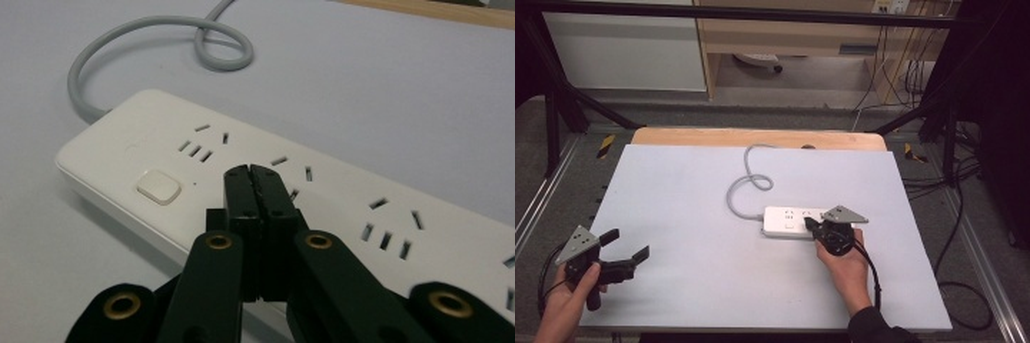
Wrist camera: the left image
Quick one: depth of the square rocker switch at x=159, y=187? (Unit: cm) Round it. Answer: 13 centimetres
